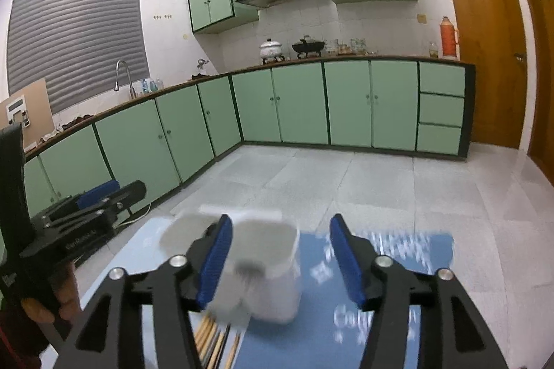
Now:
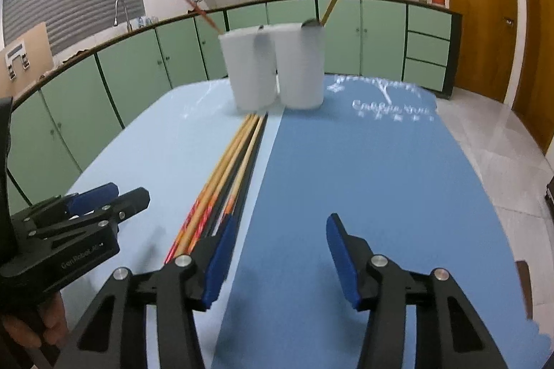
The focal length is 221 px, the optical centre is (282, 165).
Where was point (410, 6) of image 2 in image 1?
[421, 64]
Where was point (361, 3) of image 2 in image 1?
[369, 65]
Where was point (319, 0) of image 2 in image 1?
[326, 64]
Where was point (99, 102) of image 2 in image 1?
[99, 175]
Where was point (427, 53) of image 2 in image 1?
[441, 115]
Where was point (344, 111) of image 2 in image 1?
[320, 332]
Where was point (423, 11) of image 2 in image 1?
[435, 68]
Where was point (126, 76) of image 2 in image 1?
[126, 150]
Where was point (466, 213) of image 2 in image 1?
out of view
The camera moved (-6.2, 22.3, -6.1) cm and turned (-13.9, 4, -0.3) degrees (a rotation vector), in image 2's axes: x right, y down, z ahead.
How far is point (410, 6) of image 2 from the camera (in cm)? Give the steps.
In image 1: (421, 64)
Lens distortion: too large to triangulate
Estimated depth ~ 112.2 cm
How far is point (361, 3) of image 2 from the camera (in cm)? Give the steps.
In image 1: (369, 65)
Lens distortion: too large to triangulate
Estimated depth ~ 129.0 cm
